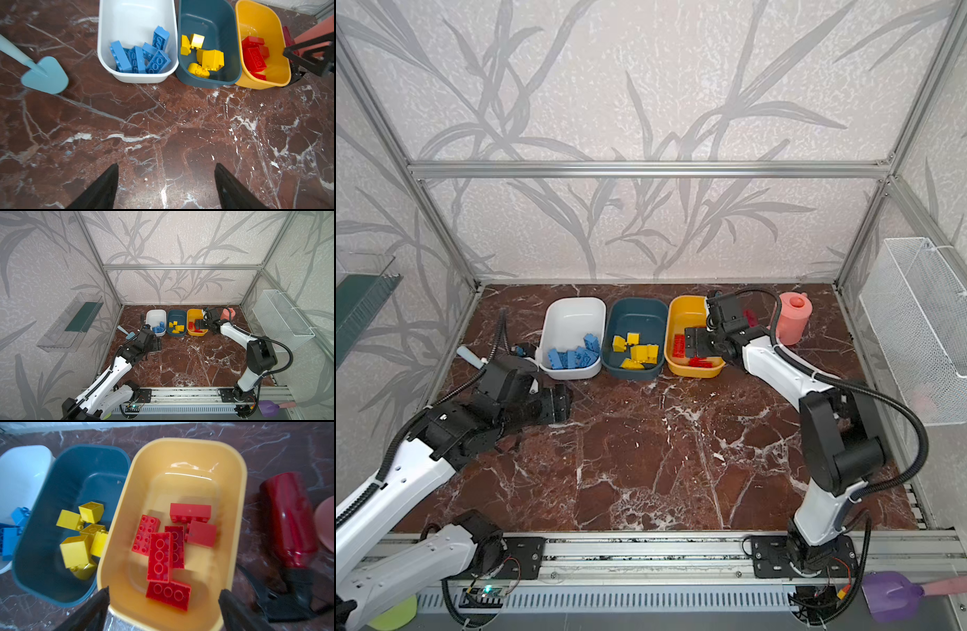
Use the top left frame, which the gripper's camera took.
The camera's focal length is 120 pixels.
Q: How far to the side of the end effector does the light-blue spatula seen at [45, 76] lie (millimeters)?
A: 253 mm to the left
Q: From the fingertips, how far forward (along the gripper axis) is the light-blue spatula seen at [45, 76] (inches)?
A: About 7.4 in
